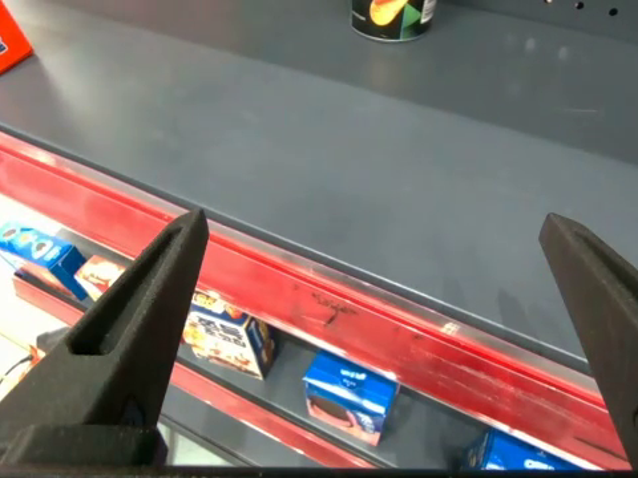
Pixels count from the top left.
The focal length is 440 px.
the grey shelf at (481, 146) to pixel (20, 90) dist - 30.5 cm
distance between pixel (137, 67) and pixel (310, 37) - 13.0 cm
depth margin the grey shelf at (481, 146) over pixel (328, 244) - 4.7 cm
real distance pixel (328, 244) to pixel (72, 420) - 17.0 cm
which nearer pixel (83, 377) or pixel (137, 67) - pixel (83, 377)
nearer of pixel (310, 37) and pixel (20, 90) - pixel (20, 90)
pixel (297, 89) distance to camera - 30.0 cm
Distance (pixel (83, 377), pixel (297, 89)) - 26.1 cm
